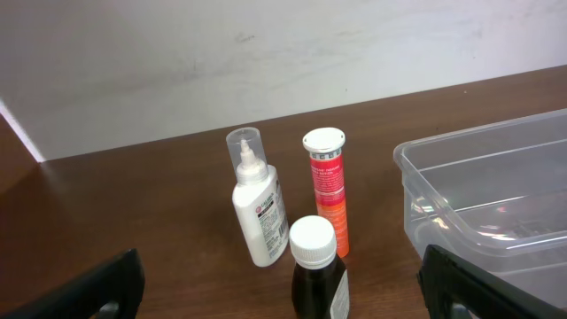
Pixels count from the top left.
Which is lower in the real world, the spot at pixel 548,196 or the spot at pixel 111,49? The spot at pixel 548,196 is lower.
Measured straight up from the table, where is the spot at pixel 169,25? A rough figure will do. It's 22 cm up.
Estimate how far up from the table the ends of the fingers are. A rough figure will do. I'd estimate 17 cm.
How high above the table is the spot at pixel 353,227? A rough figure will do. It's 0 cm up.
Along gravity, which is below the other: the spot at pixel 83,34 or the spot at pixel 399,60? The spot at pixel 399,60 is lower.
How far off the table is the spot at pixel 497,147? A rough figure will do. Its height is 8 cm.
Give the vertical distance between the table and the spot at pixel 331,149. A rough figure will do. It's 13 cm up.
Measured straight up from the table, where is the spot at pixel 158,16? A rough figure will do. It's 23 cm up.
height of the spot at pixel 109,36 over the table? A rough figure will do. It's 22 cm up.
